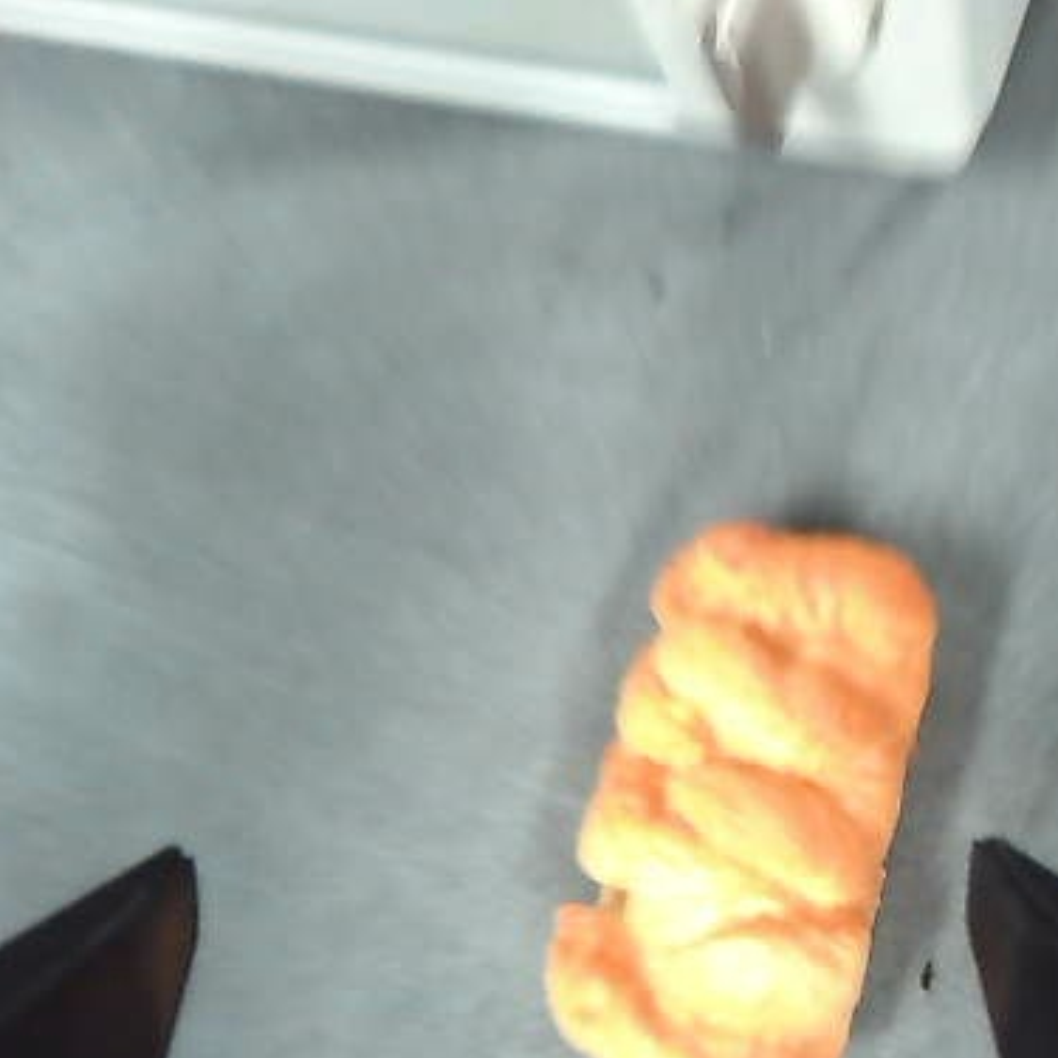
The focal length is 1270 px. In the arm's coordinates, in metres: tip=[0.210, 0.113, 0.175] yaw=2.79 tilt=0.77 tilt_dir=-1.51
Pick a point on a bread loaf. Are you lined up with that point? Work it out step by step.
Bread loaf: at (749, 805)
Spot straight below the gripper: (809, 937)
Offset right in the picture ≈ -0.009 m
Offset up in the picture ≈ 0.022 m
Picture right, in the arm's axes = (cos(yaw), sin(yaw)) = (cos(2.79), sin(2.79)) = (-0.939, 0.344)
Picture up, in the arm's axes = (-sin(yaw), cos(yaw)) = (-0.344, -0.939)
Move = offset right · picture right + offset up · picture up = -0.009 · (-0.939, 0.344) + 0.022 · (-0.344, -0.939) = (0.001, -0.024) m
Goal = tip + move = (0.210, 0.113) + (0.001, -0.024) = (0.211, 0.089) m
Length of the move = √(0.001² + (-0.024)²) = 0.024 m
Lined up (within 0.02 m)? 0.024 ≥ 0.02, so no
